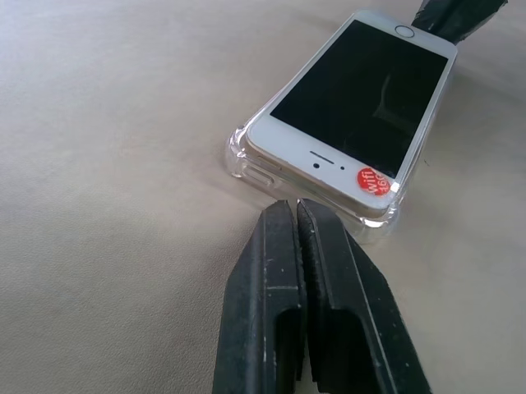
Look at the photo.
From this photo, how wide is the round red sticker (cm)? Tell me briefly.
Looks like 1.1 cm.

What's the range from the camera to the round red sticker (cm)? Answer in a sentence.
That's 10.7 cm.

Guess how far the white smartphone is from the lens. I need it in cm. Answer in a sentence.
I'd estimate 12.2 cm.

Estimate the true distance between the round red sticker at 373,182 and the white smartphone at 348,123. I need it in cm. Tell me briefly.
About 2.8 cm, straight-line.

